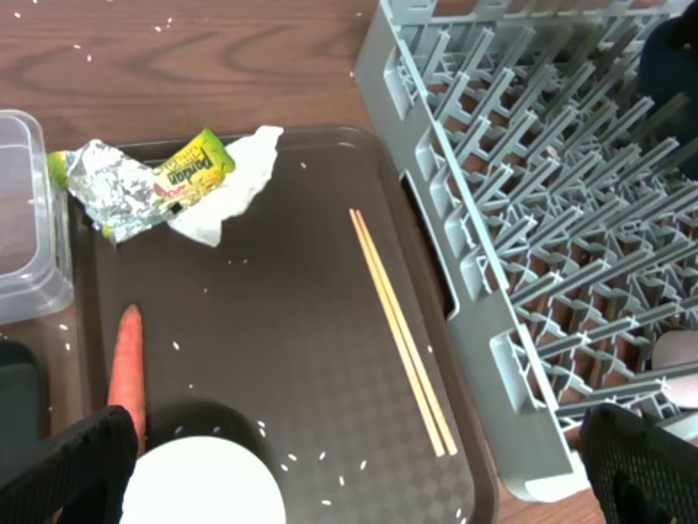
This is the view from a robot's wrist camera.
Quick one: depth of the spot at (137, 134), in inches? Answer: 18.1 in
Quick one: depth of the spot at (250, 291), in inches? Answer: 16.5 in
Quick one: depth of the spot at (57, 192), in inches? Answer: 15.0 in
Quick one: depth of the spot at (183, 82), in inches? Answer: 19.4 in
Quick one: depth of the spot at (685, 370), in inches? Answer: 15.8 in
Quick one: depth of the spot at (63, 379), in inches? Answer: 14.4 in
